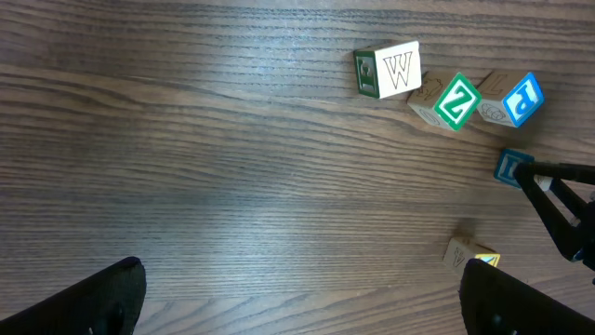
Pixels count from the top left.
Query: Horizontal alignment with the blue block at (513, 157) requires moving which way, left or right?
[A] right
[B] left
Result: A
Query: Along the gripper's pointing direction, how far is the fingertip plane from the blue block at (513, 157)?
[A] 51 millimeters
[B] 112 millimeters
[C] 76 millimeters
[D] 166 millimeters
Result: D
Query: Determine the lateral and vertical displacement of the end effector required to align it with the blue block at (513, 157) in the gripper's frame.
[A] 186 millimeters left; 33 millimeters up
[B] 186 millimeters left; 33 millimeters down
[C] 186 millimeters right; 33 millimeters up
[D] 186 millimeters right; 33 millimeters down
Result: D
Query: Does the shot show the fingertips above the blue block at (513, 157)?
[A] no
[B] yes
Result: A
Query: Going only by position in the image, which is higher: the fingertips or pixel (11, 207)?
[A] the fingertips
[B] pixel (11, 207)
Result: B
